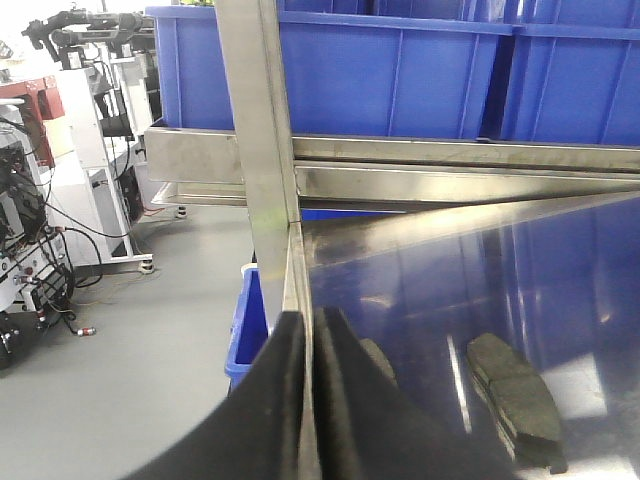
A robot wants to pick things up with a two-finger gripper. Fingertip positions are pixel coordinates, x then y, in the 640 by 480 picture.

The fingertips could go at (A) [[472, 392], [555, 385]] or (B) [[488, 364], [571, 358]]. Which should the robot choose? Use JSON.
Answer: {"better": "A", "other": "finger_hits_object"}

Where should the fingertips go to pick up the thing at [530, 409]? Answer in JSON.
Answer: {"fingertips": [[469, 392], [558, 385]]}

